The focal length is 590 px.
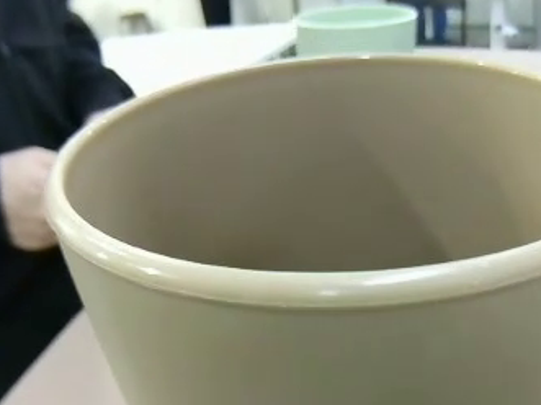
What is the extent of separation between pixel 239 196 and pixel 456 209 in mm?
43

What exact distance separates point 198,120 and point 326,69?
0.087ft

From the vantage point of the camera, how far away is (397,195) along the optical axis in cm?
12.0

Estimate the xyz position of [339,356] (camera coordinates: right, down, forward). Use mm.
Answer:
(6, 14, 52)

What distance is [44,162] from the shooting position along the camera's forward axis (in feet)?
1.548

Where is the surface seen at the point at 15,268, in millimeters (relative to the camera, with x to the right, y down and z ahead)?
(-243, 58, 533)

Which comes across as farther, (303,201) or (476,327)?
(303,201)

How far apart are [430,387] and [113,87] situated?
64.2 centimetres

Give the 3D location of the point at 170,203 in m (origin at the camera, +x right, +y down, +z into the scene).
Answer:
(-0.018, 0.000, 0.106)

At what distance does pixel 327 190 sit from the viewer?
4.75 inches

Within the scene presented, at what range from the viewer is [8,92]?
52.9cm

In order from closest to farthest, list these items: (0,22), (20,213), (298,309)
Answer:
1. (298,309)
2. (20,213)
3. (0,22)

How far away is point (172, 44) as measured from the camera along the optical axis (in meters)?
1.292

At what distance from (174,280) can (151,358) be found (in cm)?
1.3

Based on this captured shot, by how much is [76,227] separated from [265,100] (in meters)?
0.057

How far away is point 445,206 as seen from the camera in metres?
0.115

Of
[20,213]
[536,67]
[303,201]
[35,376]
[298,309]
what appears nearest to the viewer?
[298,309]

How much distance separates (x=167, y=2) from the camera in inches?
196.24

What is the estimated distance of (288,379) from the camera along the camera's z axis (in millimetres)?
55

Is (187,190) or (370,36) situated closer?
(187,190)

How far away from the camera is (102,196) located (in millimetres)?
91

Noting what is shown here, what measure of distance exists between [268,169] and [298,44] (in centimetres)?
30.2

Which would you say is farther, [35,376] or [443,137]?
[35,376]
